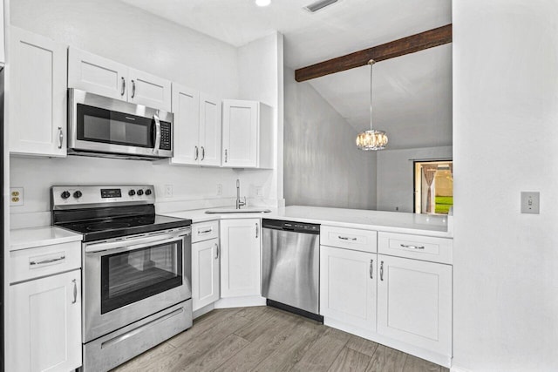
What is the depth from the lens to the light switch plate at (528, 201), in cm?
159.5
